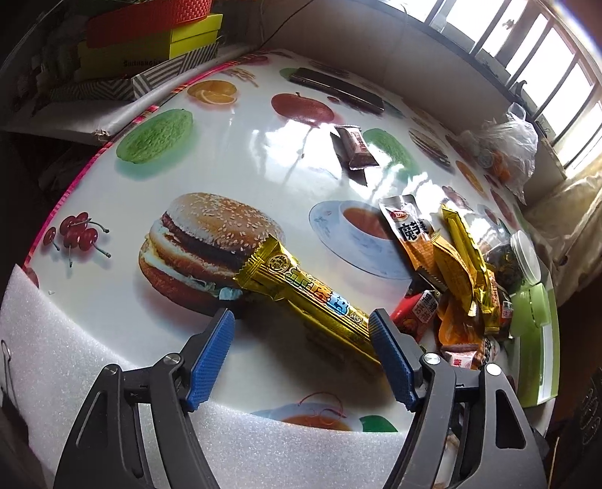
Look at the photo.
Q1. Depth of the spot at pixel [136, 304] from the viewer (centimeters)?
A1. 11.2

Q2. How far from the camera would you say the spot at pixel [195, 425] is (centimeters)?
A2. 9.0

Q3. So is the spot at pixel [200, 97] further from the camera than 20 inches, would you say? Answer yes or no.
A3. No.

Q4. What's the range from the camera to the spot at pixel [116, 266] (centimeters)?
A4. 11.6

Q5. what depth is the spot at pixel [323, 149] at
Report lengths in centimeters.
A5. 21.9

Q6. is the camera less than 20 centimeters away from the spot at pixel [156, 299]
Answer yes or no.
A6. Yes.

